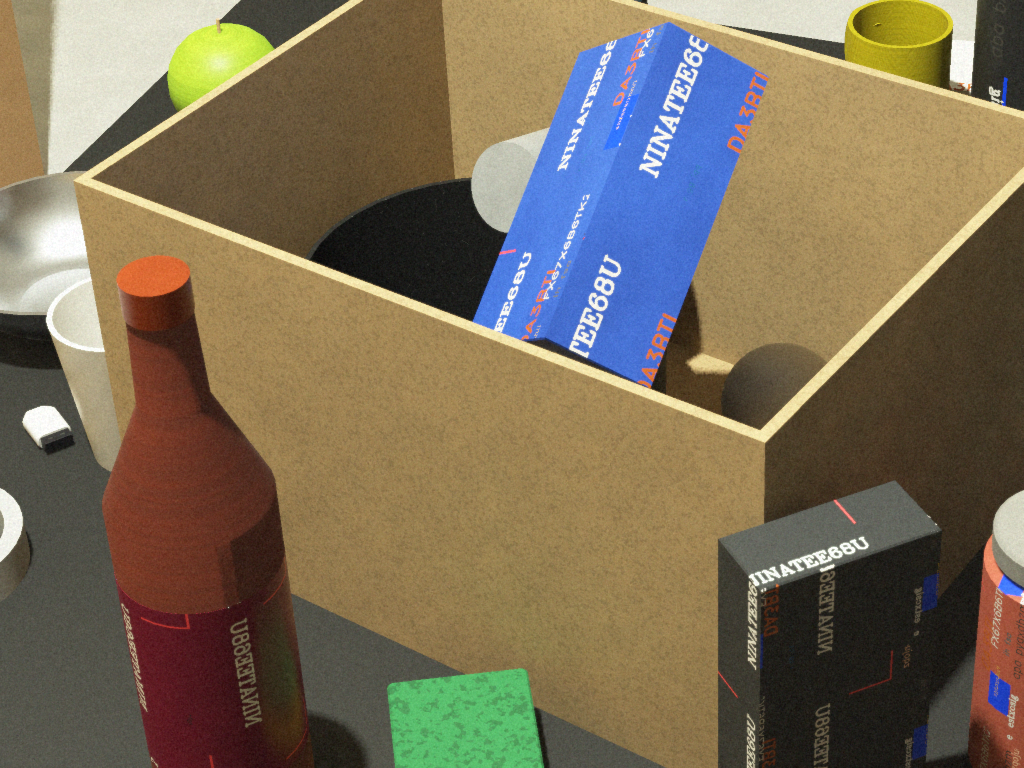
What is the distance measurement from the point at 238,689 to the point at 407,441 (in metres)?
0.152

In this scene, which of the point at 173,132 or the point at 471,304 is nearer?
the point at 173,132

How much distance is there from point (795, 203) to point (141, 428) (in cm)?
45.5

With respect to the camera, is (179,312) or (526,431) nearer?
(179,312)

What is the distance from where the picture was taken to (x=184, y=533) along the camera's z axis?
1041mm

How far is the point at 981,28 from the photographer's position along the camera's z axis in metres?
1.513

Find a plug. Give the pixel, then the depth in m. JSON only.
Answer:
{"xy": [48, 428], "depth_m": 1.410}

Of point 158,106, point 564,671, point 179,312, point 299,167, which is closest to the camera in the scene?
point 179,312

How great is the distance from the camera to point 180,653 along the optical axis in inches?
42.46

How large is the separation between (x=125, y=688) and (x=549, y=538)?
0.821 ft

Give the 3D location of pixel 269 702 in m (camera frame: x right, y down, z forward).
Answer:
(-0.110, 0.144, 1.110)

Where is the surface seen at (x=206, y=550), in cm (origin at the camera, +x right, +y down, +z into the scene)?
(-13.0, 7.1, 104.5)

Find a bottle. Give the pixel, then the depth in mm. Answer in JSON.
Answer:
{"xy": [199, 553], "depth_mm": 1044}

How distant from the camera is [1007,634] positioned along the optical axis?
1094mm

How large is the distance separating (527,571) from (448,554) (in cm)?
4.9

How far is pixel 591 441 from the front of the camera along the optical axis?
1.092 metres

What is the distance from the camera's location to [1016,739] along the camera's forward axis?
44.23 inches

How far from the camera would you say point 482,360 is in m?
1.108

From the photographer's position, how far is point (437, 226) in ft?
4.636
